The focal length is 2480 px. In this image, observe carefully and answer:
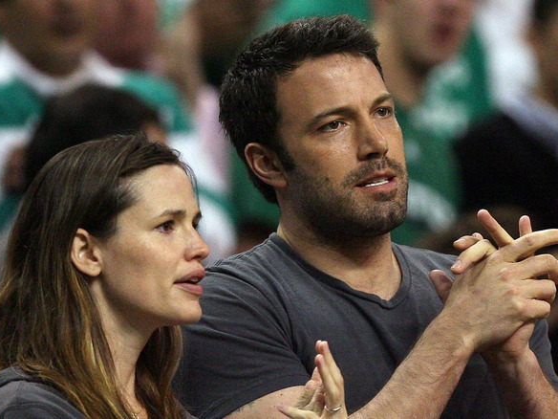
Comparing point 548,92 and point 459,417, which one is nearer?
point 459,417

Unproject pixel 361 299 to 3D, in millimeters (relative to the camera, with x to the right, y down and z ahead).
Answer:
(175, 192, 5269)

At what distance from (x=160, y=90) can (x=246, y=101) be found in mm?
4984

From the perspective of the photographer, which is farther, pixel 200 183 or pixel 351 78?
pixel 200 183

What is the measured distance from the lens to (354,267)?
5.38 metres

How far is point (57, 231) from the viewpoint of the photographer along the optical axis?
4599 millimetres

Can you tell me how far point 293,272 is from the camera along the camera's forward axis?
210 inches

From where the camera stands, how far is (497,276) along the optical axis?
494cm

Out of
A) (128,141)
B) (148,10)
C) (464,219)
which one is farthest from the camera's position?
(148,10)

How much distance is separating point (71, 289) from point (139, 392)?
345mm

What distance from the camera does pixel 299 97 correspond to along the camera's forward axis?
5293 millimetres

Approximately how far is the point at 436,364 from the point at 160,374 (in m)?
0.56

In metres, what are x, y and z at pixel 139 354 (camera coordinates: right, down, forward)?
(-0.27, 0.28, 4.86)

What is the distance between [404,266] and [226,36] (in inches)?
240

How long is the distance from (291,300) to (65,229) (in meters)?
0.74

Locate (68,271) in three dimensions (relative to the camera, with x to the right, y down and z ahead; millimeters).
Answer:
(-390, 114, 4591)

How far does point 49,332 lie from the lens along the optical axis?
4.53 metres

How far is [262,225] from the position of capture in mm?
9852

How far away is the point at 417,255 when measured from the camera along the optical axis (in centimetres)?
572

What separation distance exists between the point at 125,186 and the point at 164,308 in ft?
0.82

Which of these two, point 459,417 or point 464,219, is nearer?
point 459,417

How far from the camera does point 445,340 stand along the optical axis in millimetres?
4843

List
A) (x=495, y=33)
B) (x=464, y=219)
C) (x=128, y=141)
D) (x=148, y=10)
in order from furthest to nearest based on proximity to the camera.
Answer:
(x=495, y=33)
(x=148, y=10)
(x=464, y=219)
(x=128, y=141)
